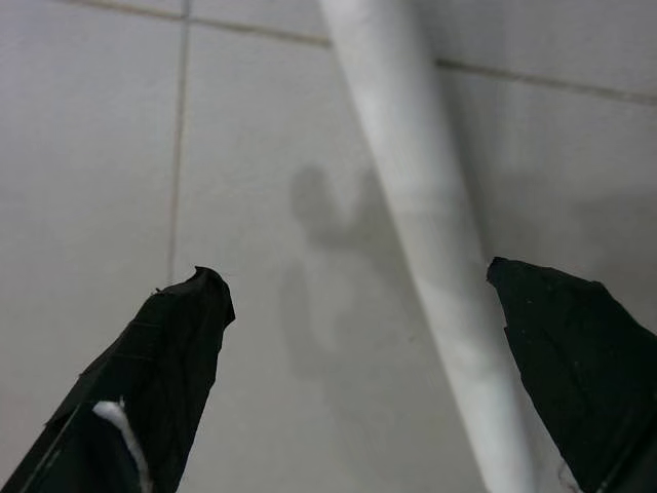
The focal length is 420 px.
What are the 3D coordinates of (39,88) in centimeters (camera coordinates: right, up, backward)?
(-13.6, 7.2, -19.3)

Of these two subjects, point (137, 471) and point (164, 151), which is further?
point (164, 151)

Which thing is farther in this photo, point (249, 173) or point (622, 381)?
point (249, 173)

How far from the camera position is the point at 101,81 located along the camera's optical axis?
0.186 meters

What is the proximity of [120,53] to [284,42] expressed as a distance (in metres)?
0.074

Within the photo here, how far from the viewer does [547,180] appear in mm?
169

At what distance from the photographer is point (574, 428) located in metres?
0.073

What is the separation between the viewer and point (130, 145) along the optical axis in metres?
0.193

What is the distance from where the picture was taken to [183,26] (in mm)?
174

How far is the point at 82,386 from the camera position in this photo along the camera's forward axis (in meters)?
0.062

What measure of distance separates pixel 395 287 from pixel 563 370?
11.3cm

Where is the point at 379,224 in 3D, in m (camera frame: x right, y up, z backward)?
(0.020, 0.009, -0.183)

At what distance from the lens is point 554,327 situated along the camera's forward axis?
3.07 inches

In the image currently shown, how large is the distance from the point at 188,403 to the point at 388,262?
0.401 feet

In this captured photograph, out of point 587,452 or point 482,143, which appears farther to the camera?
point 482,143

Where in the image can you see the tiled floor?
[93, 153]

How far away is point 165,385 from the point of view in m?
0.069

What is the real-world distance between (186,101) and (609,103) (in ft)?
0.556
